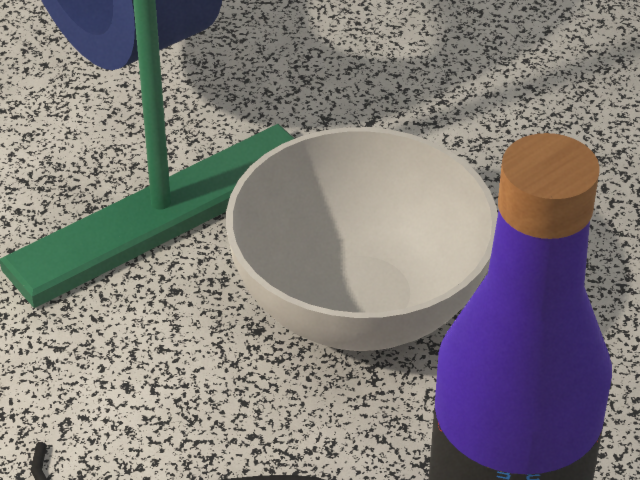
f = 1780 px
Measured from the camera, pixel (455, 195) is 82.3 centimetres away.
The nearer to the camera, of the bowl at (361, 236) and the bottle at (528, 333), is the bottle.
The photo places pixel (180, 50) at a depth of 95.3 centimetres.
The bottle at (528, 333) and the bowl at (361, 236) are 27.3 centimetres apart.
The distance between the lens and pixel (347, 313) is 74.8 centimetres.
Judging by eye, pixel (554, 187) is 54.2 centimetres from the camera.
The depth of pixel (462, 183) is 81.7 centimetres.
